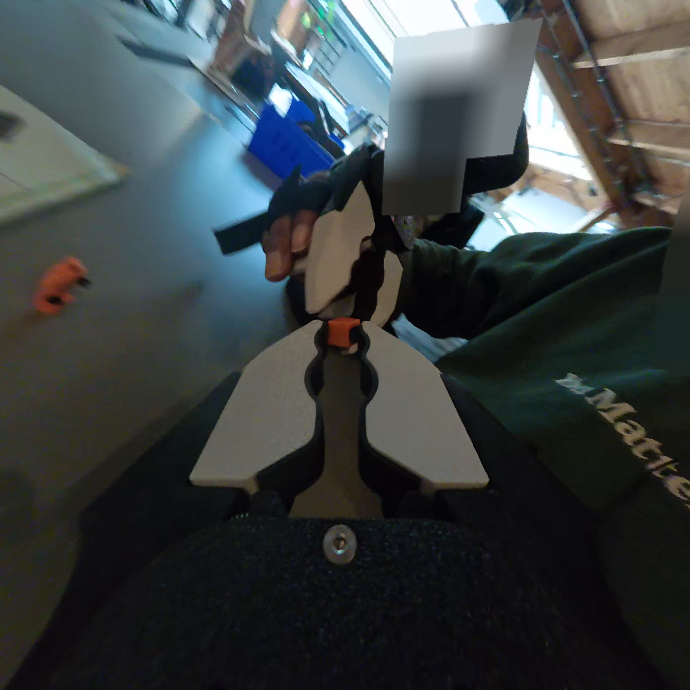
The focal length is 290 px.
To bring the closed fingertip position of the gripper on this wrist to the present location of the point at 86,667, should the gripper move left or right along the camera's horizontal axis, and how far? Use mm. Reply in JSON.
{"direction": "left", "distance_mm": 32}

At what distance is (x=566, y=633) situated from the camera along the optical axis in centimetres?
4.0

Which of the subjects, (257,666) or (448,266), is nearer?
(257,666)

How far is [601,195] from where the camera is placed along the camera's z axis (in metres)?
4.580

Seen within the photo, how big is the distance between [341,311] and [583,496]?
191 mm

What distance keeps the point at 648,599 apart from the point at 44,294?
1.118 ft

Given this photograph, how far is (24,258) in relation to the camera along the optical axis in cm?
16.4

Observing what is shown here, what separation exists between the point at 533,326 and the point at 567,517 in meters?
0.276

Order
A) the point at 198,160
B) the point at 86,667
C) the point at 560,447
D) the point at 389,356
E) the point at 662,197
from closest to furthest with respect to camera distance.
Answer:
the point at 86,667
the point at 389,356
the point at 560,447
the point at 198,160
the point at 662,197

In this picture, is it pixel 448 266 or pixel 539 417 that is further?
pixel 448 266

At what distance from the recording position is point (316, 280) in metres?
0.140

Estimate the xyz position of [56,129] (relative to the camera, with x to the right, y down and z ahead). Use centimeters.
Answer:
(-23.9, -17.8, 23.9)

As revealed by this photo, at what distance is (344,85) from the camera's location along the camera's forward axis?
4.756 meters

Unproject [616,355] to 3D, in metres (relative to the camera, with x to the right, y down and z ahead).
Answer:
(0.211, 0.009, 0.225)

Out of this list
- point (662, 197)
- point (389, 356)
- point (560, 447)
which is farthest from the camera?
point (662, 197)

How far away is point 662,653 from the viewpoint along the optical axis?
0.449 feet

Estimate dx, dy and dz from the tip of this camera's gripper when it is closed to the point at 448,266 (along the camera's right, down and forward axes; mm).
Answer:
(152, -106, 279)

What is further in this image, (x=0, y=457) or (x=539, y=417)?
(x=539, y=417)

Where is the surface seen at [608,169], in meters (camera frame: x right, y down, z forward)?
(3.982, -2.652, 4.373)

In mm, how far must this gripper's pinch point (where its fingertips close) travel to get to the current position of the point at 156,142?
375

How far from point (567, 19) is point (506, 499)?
5846mm

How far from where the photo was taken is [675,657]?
5.30 inches

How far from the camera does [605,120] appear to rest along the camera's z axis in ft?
13.202

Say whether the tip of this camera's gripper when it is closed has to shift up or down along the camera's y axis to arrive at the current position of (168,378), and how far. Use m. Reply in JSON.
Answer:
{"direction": "down", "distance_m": 0.030}

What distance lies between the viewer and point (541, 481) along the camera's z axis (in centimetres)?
6.4

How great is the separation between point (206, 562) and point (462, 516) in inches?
1.84

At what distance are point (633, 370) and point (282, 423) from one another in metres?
0.264
